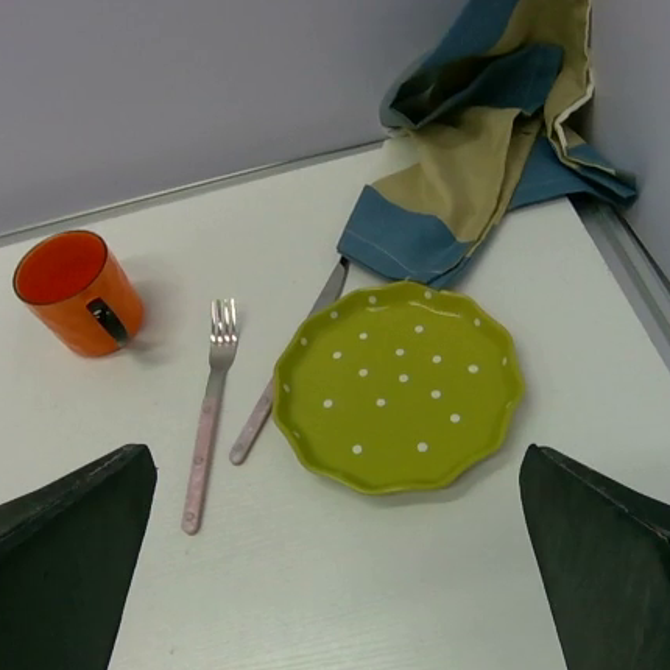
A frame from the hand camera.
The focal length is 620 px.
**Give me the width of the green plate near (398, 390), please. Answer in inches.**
Roughly 8 inches

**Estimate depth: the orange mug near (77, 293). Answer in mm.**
Roughly 505 millimeters

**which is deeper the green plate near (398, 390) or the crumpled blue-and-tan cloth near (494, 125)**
The crumpled blue-and-tan cloth

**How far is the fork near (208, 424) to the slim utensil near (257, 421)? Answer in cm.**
Roughly 4 centimeters

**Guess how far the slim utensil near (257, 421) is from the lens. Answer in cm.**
Roughly 50 centimeters

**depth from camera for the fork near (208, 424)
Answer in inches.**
Roughly 20 inches

